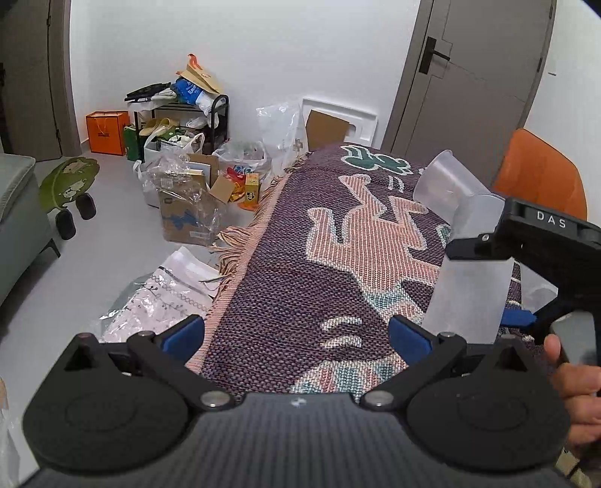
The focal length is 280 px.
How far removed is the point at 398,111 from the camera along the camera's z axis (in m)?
1.381

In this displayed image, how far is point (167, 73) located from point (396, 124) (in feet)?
4.874

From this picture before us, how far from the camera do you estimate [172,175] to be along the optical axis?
0.974 m

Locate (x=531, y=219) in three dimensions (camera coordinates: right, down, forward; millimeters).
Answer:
(118, -15, 104)

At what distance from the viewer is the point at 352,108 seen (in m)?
1.431

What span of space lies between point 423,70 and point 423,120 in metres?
0.307

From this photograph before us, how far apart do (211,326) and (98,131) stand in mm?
2250

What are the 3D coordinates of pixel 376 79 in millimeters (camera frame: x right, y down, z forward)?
(436, -946, 1299)

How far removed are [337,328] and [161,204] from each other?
108.4 centimetres

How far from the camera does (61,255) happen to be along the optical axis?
1.036 m

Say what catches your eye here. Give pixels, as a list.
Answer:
- held cup [470, 293]

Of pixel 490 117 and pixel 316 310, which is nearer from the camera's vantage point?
pixel 316 310

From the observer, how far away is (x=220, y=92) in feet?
4.566

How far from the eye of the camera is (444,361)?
0.074 meters

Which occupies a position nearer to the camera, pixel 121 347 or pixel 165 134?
pixel 121 347

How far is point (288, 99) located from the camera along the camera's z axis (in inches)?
57.63

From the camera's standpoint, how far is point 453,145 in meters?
1.423

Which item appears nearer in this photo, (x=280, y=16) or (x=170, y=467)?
(x=170, y=467)
